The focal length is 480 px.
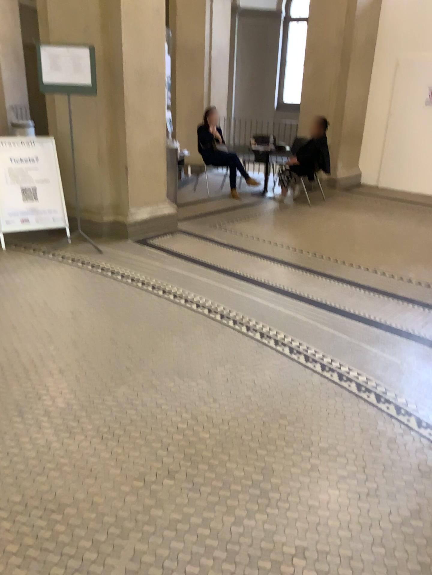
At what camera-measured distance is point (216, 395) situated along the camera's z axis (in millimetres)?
2568

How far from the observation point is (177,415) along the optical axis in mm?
2395

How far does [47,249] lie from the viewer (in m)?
4.66

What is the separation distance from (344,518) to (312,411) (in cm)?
67

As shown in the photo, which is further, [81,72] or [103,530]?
[81,72]

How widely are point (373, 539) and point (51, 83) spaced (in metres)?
4.15

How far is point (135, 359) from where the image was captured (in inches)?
112

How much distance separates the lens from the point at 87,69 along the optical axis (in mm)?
4184

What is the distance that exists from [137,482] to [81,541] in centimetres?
32

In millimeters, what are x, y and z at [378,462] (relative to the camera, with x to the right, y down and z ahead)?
(719, 790, 2139)

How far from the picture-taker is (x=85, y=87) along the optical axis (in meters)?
4.21

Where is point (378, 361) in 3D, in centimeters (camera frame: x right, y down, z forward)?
(98, 46, 292)

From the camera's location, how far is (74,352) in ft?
9.51

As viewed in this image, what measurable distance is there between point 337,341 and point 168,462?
4.95 feet

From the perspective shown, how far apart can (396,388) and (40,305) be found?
2471mm

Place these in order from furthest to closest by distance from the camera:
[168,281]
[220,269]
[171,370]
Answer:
[220,269], [168,281], [171,370]

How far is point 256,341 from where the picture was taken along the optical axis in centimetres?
312

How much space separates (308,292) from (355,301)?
1.24 ft

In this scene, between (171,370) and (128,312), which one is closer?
(171,370)

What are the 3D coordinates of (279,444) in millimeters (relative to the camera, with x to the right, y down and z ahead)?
(288, 739, 2227)

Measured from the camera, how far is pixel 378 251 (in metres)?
4.80

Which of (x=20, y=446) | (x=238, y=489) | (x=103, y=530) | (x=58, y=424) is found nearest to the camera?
(x=103, y=530)

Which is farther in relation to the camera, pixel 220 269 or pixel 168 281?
pixel 220 269
